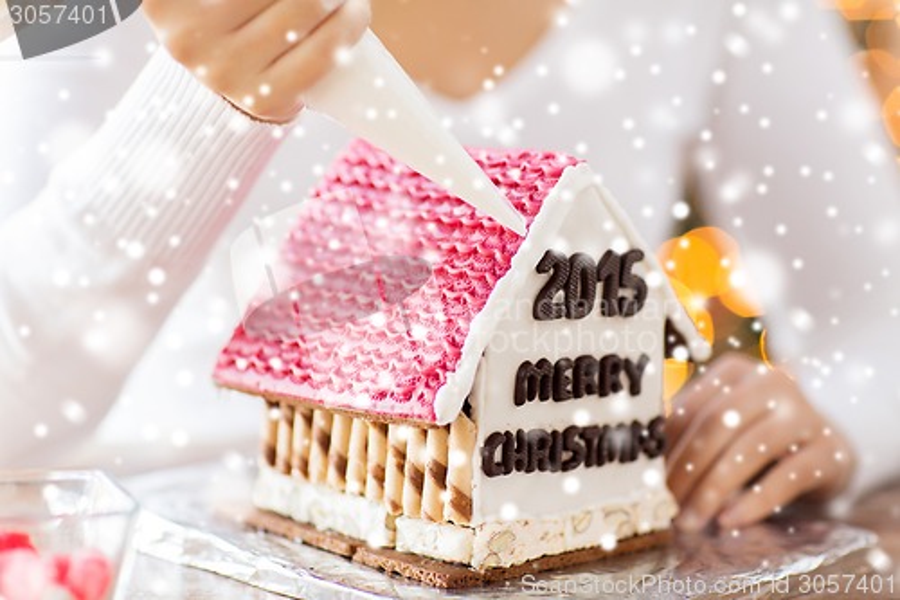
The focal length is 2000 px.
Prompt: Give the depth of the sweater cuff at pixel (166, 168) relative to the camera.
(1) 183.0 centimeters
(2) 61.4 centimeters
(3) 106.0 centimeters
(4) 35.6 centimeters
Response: 3

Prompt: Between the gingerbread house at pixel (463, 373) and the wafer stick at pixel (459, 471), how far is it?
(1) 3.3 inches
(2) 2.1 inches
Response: 2

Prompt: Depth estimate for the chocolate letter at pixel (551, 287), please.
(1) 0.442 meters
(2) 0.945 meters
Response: 2

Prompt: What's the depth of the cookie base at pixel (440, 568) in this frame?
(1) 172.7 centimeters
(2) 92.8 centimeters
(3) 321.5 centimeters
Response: 2

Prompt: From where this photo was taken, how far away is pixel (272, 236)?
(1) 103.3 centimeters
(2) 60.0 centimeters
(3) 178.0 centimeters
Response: 1

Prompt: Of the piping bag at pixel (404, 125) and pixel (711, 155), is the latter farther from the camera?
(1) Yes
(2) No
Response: 1

